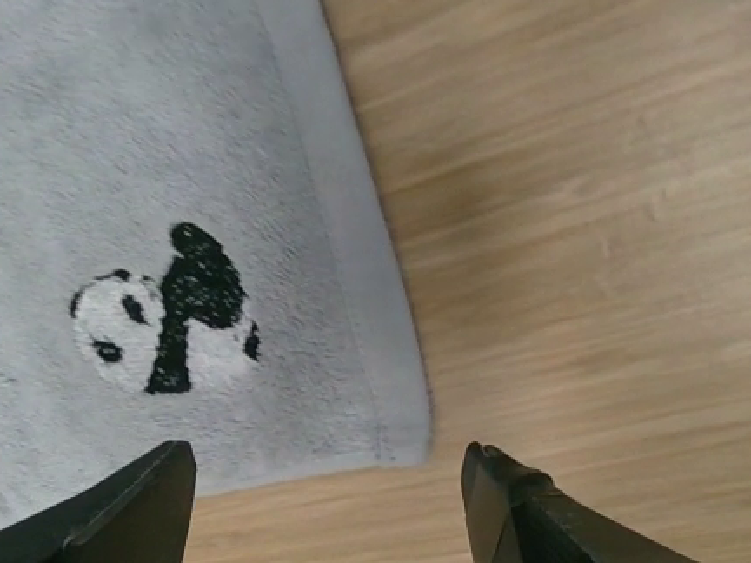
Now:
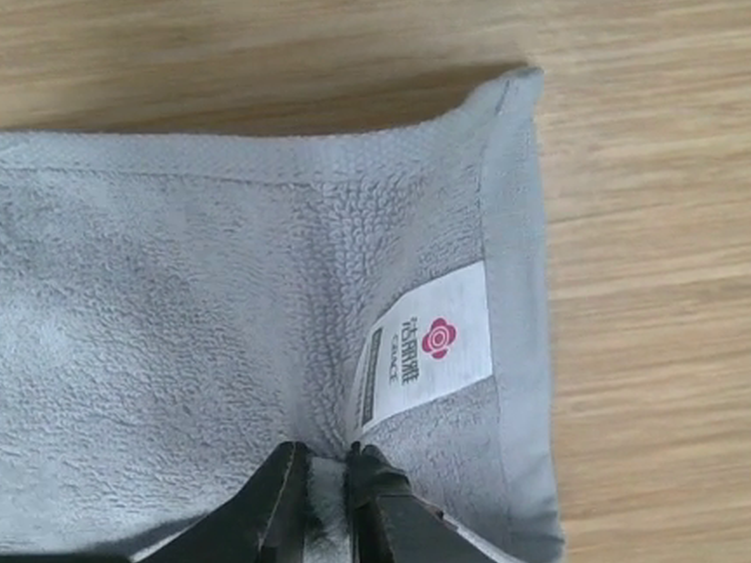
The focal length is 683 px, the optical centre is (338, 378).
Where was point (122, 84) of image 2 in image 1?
out of view
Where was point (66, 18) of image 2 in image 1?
out of view
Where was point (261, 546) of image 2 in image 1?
on the gripper
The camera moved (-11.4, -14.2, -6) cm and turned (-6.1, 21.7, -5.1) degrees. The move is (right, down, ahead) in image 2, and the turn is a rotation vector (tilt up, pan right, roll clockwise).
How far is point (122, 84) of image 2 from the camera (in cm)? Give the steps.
Match in image 1: out of view, so can't triangulate
Estimated depth: about 14.1 cm
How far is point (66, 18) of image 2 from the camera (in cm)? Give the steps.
Match in image 1: out of view, so can't triangulate
Estimated depth: about 13.4 cm
